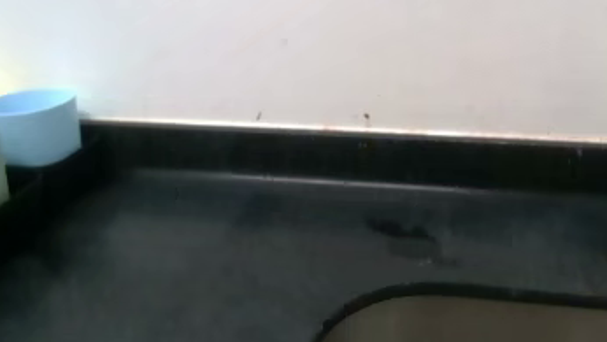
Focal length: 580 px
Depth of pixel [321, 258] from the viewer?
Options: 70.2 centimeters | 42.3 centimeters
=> 42.3 centimeters
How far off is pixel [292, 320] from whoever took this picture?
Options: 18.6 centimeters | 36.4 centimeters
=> 36.4 centimeters
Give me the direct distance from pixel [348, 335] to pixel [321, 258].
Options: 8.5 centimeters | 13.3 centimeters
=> 8.5 centimeters
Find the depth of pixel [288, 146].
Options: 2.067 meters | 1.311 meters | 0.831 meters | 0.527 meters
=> 0.527 meters
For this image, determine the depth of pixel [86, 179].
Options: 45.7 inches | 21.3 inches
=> 21.3 inches
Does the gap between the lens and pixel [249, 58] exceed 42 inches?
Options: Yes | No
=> No
